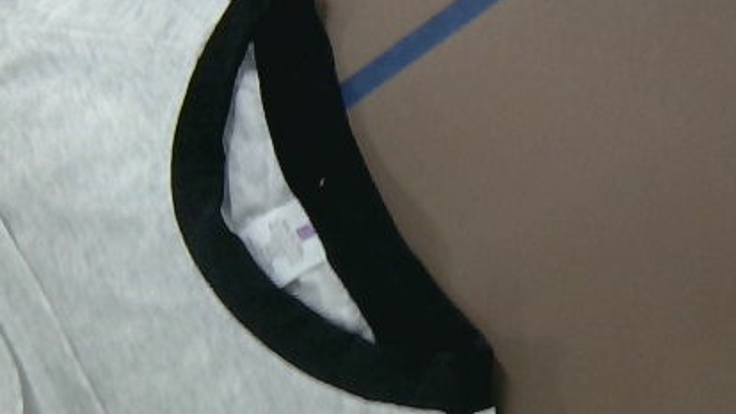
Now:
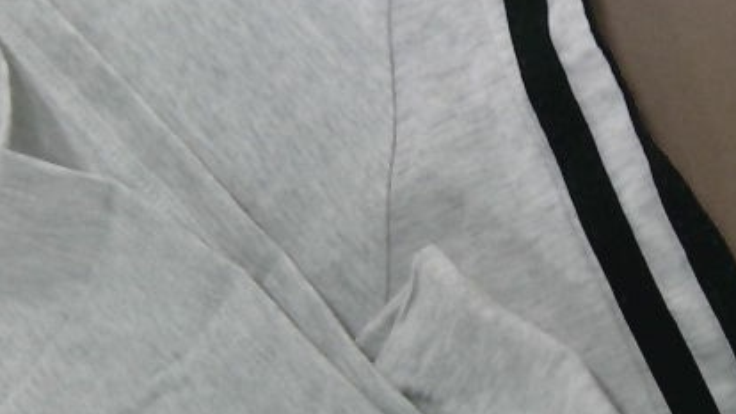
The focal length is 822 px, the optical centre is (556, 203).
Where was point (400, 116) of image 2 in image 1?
out of view
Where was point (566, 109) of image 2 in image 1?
out of view
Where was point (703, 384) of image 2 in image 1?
out of view
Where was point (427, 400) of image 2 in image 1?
out of view
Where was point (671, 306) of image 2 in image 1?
out of view
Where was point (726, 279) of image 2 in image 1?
out of view
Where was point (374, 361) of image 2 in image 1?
out of view
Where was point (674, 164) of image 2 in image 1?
out of view
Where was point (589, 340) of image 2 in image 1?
out of view
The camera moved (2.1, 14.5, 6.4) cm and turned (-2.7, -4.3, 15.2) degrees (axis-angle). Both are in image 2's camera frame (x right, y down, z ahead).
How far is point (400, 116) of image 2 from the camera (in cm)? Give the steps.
Match in image 1: out of view, so can't triangulate
Depth by eye ≈ 22.5 cm
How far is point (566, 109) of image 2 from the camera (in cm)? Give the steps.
Match in image 1: out of view, so can't triangulate
Depth by eye ≈ 21.2 cm
